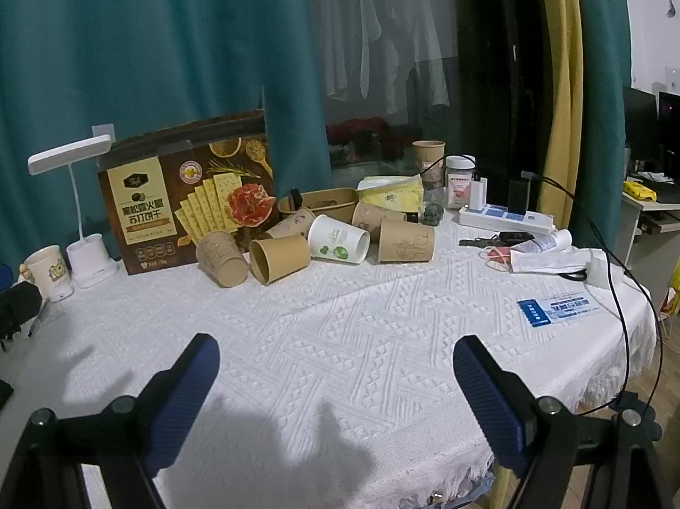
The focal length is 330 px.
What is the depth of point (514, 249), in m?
0.474
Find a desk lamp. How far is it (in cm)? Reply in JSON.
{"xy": [91, 263], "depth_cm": 54.7}
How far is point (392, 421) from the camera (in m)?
0.261
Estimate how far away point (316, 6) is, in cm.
91.3
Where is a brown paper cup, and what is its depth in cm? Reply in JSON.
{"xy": [274, 258], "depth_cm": 47.5}
